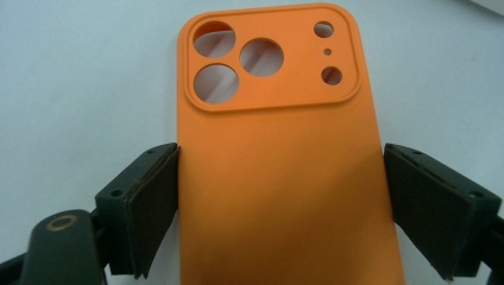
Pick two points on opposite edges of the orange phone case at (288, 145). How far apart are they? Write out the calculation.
Actual size ≈ 6.6 cm
Edges: (181, 148), (379, 143)
Size in pixels = √((379 - 181)² + (148 - 143)²) = 198 px
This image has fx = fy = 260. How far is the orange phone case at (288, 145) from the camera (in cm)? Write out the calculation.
Depth = focal length × actual size / size in pixels = 260 × 6.6 / 198 = 8.7 cm
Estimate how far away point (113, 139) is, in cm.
10.8
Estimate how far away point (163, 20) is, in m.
0.120
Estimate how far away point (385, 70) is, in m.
0.113
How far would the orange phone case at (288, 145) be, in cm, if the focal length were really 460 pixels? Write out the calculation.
Depth = focal length × actual size / size in pixels = 460 × 6.6 / 198 = 15.3 cm
